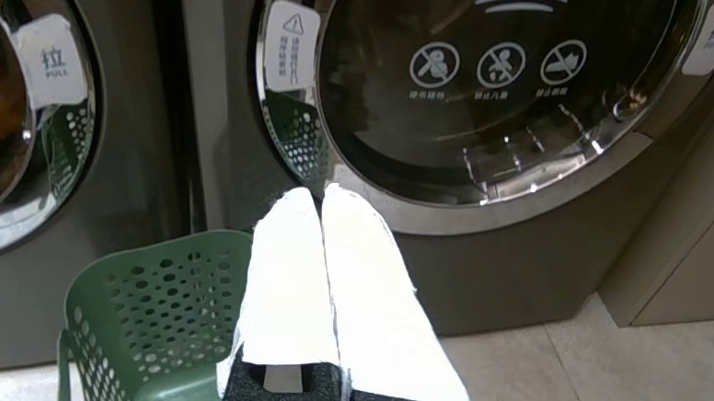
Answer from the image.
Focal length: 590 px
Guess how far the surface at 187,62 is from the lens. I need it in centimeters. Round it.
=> 65 cm.
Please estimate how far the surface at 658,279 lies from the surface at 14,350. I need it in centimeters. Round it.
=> 106 cm.
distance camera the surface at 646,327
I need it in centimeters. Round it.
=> 119 cm.
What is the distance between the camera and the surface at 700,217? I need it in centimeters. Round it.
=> 98 cm.
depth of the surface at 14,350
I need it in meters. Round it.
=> 0.90 m.
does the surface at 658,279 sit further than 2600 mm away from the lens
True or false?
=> False.
